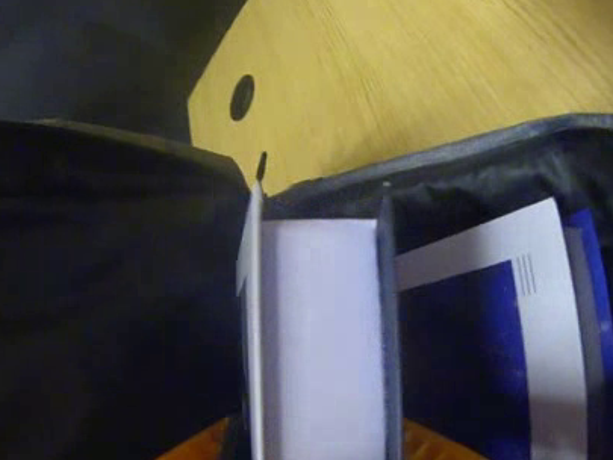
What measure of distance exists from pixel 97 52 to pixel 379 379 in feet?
1.89

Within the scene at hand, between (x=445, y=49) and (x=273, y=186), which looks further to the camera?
(x=273, y=186)

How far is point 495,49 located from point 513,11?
2.8 centimetres

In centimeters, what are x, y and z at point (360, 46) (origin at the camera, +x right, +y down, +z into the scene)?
(4.2, -15.9, 34.5)

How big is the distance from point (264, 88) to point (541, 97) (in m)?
0.32

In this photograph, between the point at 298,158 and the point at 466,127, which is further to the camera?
the point at 298,158

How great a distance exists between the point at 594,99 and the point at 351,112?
0.19 meters

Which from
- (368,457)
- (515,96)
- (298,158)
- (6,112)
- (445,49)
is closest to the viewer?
(368,457)

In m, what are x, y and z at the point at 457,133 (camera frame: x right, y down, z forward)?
(0.086, -0.062, 0.262)

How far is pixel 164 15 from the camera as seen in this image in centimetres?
51.7

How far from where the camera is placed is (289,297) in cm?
12.4

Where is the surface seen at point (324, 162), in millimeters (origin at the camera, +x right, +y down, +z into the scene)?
(14, -60, 376)

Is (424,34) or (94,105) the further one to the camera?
(94,105)

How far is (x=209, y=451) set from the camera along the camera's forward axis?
0.12 metres

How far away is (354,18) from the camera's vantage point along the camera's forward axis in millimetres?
356

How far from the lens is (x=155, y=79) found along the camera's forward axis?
613 mm

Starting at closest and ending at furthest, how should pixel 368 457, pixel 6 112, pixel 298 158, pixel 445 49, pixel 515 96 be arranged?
pixel 368 457 → pixel 515 96 → pixel 445 49 → pixel 298 158 → pixel 6 112

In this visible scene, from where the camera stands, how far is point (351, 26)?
35.9cm

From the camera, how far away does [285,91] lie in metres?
0.44

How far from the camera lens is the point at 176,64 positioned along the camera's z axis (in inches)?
23.69

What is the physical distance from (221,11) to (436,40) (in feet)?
1.20

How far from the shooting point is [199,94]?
25.35 inches

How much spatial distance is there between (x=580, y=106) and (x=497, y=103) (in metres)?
0.05
